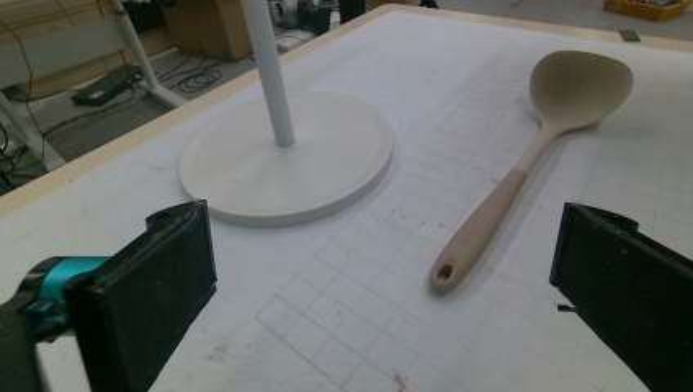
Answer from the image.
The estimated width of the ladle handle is 2 centimeters.
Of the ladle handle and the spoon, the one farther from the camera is the spoon.
